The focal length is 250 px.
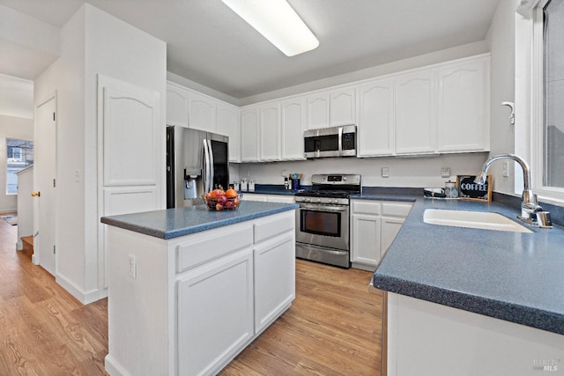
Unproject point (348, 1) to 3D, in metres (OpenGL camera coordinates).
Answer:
(0.58, 1.63, -2.22)

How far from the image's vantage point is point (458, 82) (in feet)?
8.99

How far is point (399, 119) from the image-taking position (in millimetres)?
3055

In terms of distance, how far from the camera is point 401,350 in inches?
23.4

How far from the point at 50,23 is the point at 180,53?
47.3 inches

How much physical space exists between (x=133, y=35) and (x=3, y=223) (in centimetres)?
599

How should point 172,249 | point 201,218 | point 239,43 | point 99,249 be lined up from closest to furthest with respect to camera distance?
point 172,249 → point 201,218 → point 99,249 → point 239,43

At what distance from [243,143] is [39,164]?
2679 millimetres

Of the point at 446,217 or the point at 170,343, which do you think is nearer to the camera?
the point at 170,343

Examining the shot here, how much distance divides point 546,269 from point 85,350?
7.68 feet

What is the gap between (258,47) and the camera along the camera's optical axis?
2982 mm

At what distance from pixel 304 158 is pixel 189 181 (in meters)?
1.66

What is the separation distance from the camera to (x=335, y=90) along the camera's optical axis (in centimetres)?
347

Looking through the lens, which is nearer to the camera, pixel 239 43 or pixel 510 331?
pixel 510 331

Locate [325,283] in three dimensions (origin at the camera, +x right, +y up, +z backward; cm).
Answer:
(46, -101, -271)

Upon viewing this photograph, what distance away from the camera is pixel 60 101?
262 cm

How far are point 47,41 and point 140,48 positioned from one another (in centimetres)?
87

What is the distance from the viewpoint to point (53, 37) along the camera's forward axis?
8.43ft

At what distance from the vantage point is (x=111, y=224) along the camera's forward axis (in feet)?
4.59

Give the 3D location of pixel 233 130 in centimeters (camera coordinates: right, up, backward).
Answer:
(-81, 97, -432)

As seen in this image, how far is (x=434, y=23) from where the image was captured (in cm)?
255

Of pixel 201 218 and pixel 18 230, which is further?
pixel 18 230

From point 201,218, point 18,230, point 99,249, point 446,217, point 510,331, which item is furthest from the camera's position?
point 18,230
